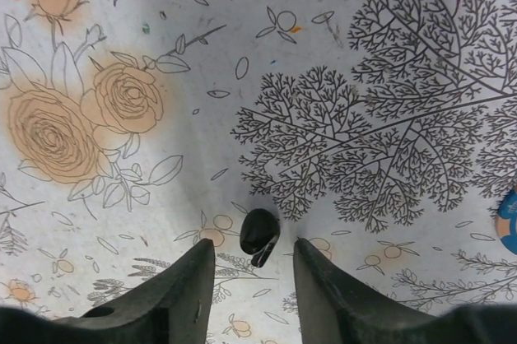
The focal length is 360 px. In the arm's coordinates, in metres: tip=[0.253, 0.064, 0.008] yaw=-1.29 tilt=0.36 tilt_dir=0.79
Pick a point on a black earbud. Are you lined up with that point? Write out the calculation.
Black earbud: at (260, 232)
Where the gripper would land: (253, 245)
Offset right in the picture: about 0.003 m
Offset up in the picture: about 0.008 m
Picture right, in the arm's axes = (cos(yaw), sin(yaw)) = (cos(-1.29), sin(-1.29)) = (0.277, -0.961)
Picture up, in the arm's axes = (-sin(yaw), cos(yaw)) = (0.961, 0.277)
Move = offset right * picture right + offset up * picture up = 0.003 * (0.277, -0.961) + 0.008 * (0.961, 0.277) = (0.009, -0.001) m
Goal = tip + move = (0.253, 0.064) + (0.009, -0.001) = (0.262, 0.063) m
Length of the move = sqrt(0.009^2 + (-0.001)^2) = 0.009 m
Lined up (within 0.02 m)? 0.009 < 0.02, so yes
